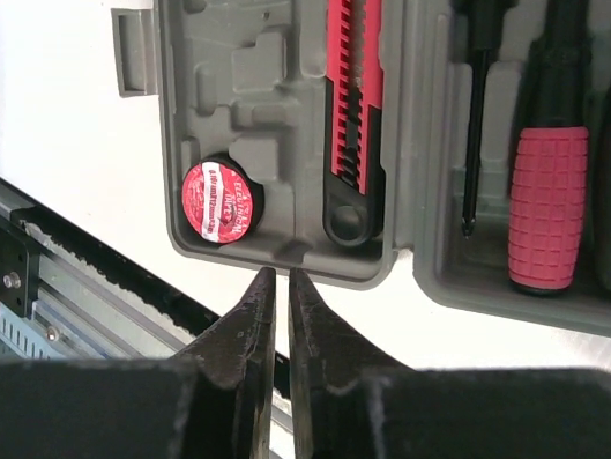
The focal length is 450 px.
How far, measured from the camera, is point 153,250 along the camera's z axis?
27.8 cm

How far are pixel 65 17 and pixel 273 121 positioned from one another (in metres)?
0.170

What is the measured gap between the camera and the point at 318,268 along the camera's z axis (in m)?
0.201

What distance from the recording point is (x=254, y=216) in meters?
0.221

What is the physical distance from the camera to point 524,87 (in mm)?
154

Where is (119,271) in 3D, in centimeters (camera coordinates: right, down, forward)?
(-12.8, 2.9, 30.5)

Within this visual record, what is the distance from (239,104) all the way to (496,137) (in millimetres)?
121

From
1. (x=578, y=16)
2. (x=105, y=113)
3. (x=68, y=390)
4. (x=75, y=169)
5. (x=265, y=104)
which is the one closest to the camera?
(x=68, y=390)

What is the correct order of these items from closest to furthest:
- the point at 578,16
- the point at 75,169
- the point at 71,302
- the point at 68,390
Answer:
the point at 68,390
the point at 578,16
the point at 75,169
the point at 71,302

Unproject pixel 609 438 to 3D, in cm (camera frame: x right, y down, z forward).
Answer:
(2.1, 1.5, 3.3)

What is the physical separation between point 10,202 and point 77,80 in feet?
0.437

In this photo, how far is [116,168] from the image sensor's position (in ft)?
0.919

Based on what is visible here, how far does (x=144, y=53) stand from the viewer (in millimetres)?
219

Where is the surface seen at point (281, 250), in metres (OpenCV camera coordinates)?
(-0.012, 0.010, 0.215)

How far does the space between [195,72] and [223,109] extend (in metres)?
0.027

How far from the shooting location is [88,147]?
289 millimetres

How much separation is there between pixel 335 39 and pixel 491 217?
0.093 metres

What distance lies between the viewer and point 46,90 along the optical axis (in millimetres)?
299

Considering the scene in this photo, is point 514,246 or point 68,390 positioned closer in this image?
point 68,390

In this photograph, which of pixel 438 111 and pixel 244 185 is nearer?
pixel 438 111

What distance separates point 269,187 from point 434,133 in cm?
8.8

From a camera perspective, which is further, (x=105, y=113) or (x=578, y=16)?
(x=105, y=113)

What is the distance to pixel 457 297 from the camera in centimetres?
17.0
